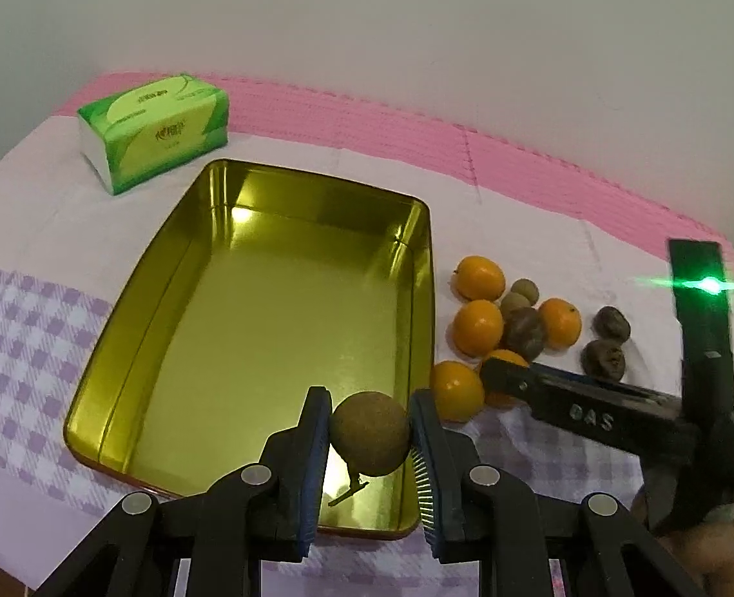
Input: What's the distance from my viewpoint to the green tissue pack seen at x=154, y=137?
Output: about 295 mm
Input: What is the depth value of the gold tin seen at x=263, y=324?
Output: about 256 mm
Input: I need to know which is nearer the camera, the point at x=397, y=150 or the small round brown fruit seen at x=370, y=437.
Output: the small round brown fruit seen at x=370, y=437
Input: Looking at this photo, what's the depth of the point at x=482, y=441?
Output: about 236 mm
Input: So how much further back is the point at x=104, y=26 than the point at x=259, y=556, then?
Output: about 333 mm
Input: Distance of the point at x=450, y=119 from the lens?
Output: about 508 mm
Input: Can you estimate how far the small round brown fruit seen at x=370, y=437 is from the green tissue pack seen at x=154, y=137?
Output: about 324 mm
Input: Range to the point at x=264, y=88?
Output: about 473 mm
